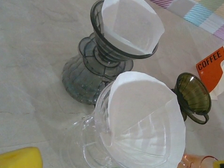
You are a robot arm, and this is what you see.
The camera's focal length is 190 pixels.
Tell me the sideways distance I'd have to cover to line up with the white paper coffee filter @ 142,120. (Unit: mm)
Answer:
13 millimeters to the right
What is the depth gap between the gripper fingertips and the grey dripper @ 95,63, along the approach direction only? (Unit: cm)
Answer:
21.2 centimeters
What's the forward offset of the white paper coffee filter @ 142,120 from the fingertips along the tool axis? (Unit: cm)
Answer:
13.0 centimeters
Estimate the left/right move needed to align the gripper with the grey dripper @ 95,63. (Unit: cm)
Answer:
5.9 centimeters to the left
